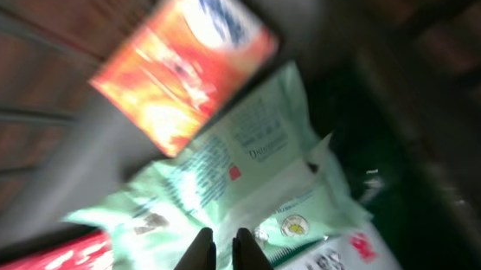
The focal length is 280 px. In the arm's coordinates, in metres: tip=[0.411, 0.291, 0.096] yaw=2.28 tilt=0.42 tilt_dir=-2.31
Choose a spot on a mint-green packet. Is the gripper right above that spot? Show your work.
Mint-green packet: pixel (239, 173)
Spot straight below the gripper: (223, 212)
Error right in the image ≈ 0.007 m
Error up in the image ≈ 0.019 m
Image right, in the arm's axes = (cos(yaw), sin(yaw)) = (cos(2.28), sin(2.28)) = (-0.651, 0.759)
Image up, in the arm's axes = (-sin(yaw), cos(yaw)) = (-0.759, -0.651)
Move = error right × image right + error up × image up = 0.007 × (-0.651, 0.759) + 0.019 × (-0.759, -0.651) = (-0.019, -0.007) m
Target = tip + move = (0.411, 0.291) + (-0.019, -0.007) = (0.392, 0.284) m
Length of the move = √((-0.019)² + (-0.007)²) = 0.02025 m
Lined up (within 0.02 m)? 0.02025 ≥ 0.02, so no
